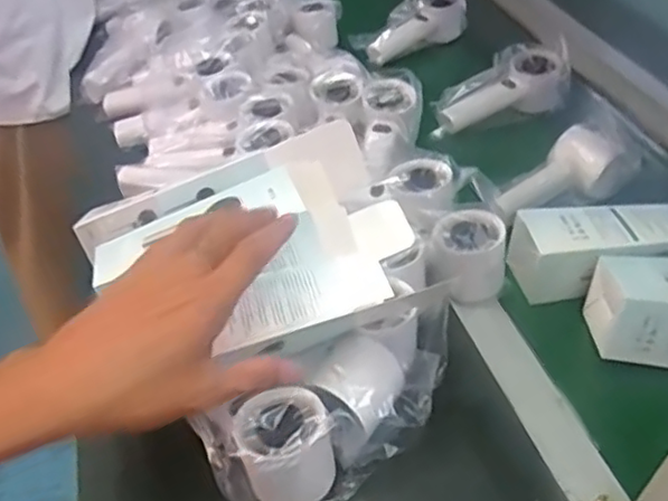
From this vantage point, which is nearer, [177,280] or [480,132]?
[177,280]

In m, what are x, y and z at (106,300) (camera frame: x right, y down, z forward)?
(-0.115, 0.025, 0.341)

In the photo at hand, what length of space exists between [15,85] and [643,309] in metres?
0.796

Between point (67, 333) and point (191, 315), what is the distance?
0.060m

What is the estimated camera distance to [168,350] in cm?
32.2

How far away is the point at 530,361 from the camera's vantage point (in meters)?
0.533

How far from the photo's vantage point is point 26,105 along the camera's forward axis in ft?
2.952

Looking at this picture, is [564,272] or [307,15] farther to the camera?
[307,15]

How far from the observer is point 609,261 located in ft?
1.785

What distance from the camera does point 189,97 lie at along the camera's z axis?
2.397 feet

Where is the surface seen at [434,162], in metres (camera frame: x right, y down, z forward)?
(0.092, -0.081, 0.624)

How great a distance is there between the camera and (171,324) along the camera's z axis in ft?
1.077

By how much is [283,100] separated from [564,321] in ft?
1.151

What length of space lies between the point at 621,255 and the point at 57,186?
2.583ft

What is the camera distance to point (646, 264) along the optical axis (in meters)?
0.538

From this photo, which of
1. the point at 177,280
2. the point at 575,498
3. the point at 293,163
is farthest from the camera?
the point at 293,163

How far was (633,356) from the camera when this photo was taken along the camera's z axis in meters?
0.527

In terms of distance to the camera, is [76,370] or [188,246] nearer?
[76,370]

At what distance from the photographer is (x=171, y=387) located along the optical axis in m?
0.320

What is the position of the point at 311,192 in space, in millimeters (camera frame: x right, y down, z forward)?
(-18, -46, 541)

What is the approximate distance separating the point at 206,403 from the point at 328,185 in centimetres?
24.6

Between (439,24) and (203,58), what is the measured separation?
13.68 inches

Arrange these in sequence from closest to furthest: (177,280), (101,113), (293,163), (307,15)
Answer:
(177,280)
(293,163)
(101,113)
(307,15)
